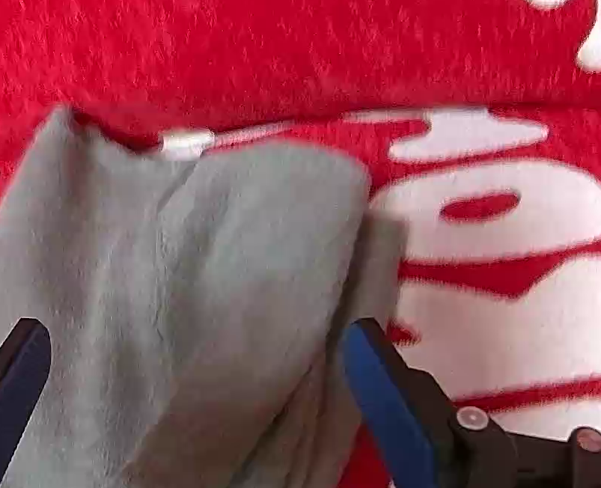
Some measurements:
Question: Is pixel x=317, y=308 less than 32 cm out from the lens? True or false?
Answer: true

Question: Distance, pixel x=317, y=308 to pixel x=563, y=308 (cm)?
Answer: Close to 11.4 cm.

Question: So how far away from us is pixel x=170, y=49 in this picture (cm)?
Answer: Its depth is about 23.5 cm.

Question: please estimate depth for pixel x=563, y=308
Report lengths in cm.
Answer: 18.4 cm or so.

Question: Give the 3D distance separating pixel x=345, y=55 and pixel x=170, y=49. Report lengths in cm.
Answer: My estimate is 9.8 cm.

Question: At what distance from the camera does pixel x=346, y=484 appear (cm)?
Answer: It's 16.2 cm away.

Question: Quick one: depth of pixel x=309, y=19 (cm)?
Answer: Around 21.3 cm.

